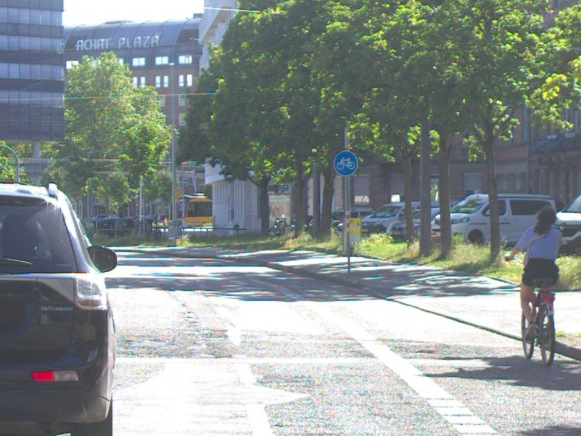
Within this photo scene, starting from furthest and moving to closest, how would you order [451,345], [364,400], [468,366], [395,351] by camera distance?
[451,345], [395,351], [468,366], [364,400]

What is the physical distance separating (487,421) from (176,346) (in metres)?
8.79

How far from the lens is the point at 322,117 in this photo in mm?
76393

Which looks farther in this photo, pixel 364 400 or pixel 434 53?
pixel 434 53

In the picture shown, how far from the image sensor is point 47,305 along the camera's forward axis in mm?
11096

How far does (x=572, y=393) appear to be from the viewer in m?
18.6

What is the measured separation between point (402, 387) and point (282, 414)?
2.83m

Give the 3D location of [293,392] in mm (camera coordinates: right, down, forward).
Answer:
(27, 1497, 18187)

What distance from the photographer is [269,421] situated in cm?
1587

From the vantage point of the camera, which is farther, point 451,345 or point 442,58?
point 442,58

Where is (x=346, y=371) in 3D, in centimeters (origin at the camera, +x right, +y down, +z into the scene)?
(56, 152, 2109)

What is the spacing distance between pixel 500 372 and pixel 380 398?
3550mm

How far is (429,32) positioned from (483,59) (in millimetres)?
1464

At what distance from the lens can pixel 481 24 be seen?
46.6 metres

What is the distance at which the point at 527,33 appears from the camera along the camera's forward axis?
164 feet

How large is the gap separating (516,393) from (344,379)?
2.01 m

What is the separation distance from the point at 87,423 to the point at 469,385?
28.0ft

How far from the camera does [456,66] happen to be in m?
47.8

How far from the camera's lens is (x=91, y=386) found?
1118 cm

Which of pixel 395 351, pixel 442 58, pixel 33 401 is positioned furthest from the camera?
pixel 442 58

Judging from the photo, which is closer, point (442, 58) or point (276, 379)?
point (276, 379)

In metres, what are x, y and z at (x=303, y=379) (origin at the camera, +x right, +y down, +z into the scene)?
(0.12, 1.51, 19.87)

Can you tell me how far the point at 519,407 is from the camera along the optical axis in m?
17.1
